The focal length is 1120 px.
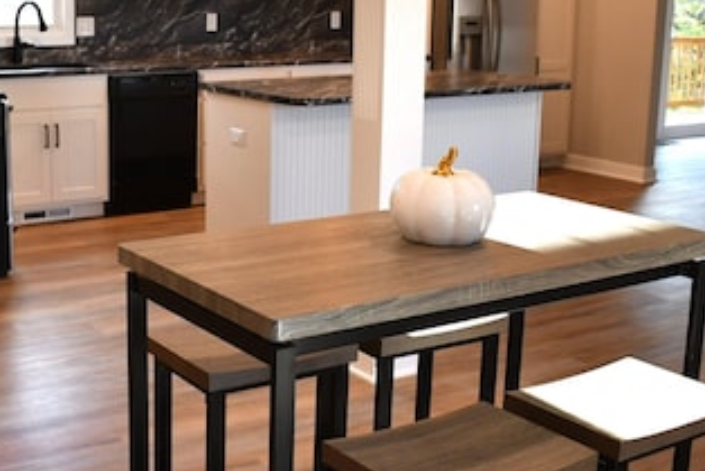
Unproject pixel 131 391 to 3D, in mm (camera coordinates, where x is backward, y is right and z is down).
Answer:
(-2366, -471, 333)

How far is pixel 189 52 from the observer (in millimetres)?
7351

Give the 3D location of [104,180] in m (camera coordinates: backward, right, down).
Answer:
(-6.57, -1.48, -0.33)

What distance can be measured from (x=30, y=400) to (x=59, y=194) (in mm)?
2816

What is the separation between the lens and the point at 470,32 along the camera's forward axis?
25.8ft

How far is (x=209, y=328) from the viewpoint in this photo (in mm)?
2115

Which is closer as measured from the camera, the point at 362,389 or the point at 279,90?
the point at 362,389

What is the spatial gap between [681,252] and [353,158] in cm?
171

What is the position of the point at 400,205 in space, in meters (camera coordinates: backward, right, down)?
(-2.50, 0.10, -0.07)

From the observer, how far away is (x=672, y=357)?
15.1 feet

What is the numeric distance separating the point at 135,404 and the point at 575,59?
6.90m

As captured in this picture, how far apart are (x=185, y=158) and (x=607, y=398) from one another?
4759 mm

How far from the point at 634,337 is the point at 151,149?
3177 mm

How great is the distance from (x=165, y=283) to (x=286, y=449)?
44 cm

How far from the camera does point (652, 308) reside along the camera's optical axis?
5.23m

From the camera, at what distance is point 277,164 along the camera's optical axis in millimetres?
4932

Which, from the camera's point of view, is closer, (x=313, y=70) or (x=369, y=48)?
(x=369, y=48)

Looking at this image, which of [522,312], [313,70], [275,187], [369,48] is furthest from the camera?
[313,70]

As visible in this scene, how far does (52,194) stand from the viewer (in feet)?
21.0

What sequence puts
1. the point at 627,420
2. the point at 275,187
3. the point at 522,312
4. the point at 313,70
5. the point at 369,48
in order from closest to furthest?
1. the point at 627,420
2. the point at 522,312
3. the point at 369,48
4. the point at 275,187
5. the point at 313,70

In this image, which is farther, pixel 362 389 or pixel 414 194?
pixel 362 389

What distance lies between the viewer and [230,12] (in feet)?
24.6

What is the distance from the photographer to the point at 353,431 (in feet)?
12.1
